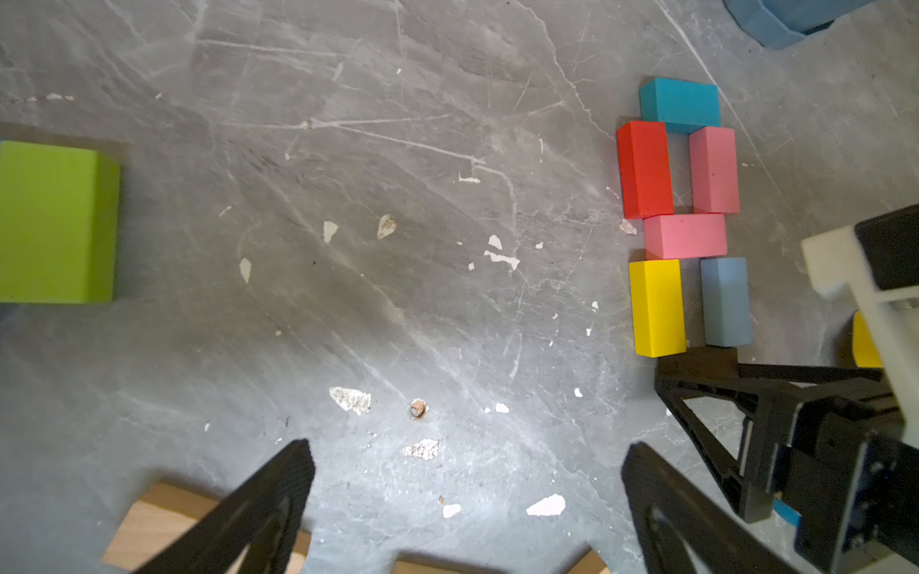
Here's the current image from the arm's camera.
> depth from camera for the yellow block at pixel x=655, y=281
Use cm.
about 21.7 centimeters
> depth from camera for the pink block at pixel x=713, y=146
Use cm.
about 23.8 centimeters
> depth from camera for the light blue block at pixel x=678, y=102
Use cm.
about 23.0 centimeters
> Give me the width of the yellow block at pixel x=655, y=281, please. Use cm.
about 3.4 centimeters
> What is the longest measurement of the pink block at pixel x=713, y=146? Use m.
about 0.060 meters
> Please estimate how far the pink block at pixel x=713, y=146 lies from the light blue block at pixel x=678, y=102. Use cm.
about 4.2 centimeters
